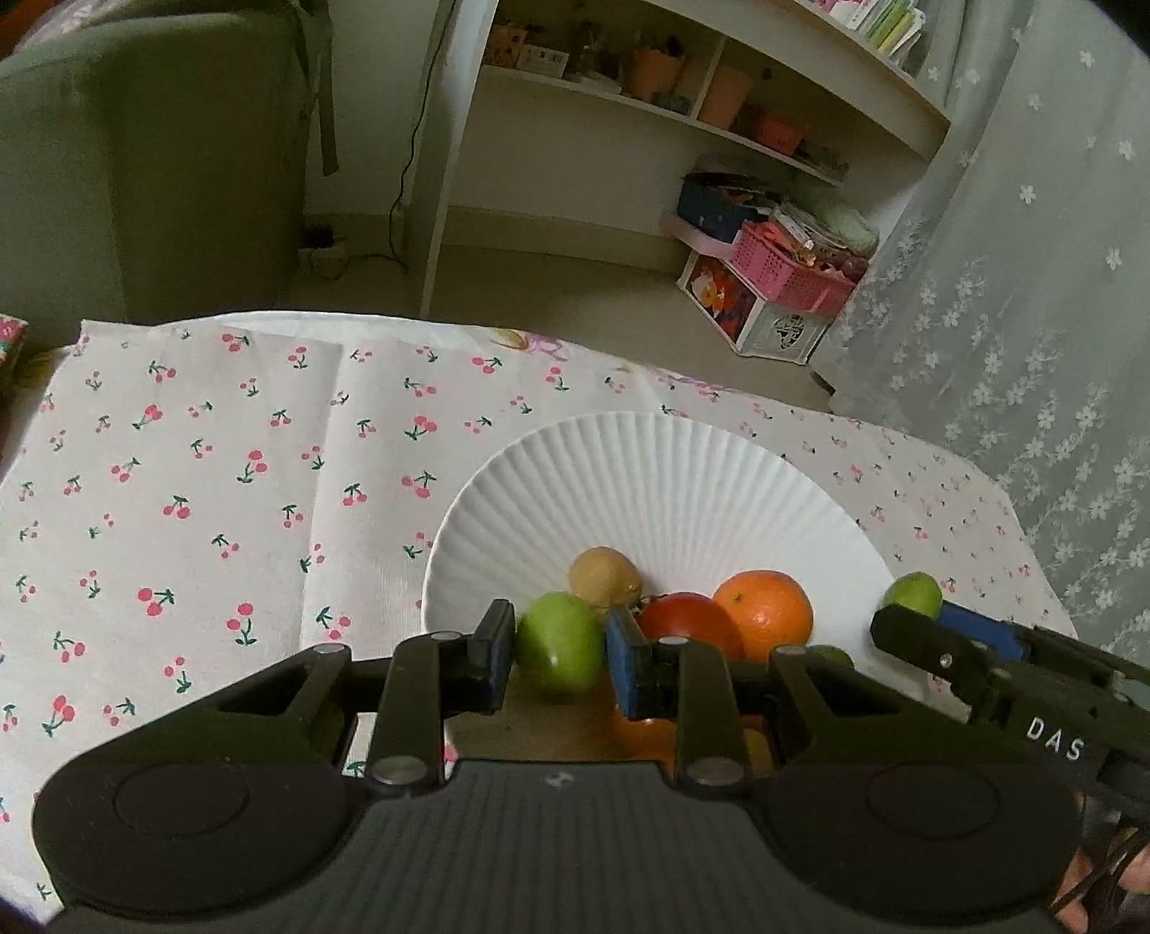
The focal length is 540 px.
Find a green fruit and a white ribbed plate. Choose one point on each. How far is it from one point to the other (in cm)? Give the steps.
Green fruit: pixel (560, 634), depth ~ 13.7 cm
White ribbed plate: pixel (692, 501), depth ~ 24.0 cm
Offset across the image ~ 6.9 cm
Depth offset = 24.0 - 13.7 = 10.3 cm
Total distance = sqrt(offset across the image**2 + depth offset**2) = sqrt(6.9**2 + 10.3**2) = 12.4 cm
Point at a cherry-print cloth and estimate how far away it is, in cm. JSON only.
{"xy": [229, 494], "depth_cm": 20.3}
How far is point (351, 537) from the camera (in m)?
0.21
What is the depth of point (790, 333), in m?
1.12
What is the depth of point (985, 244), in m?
0.64
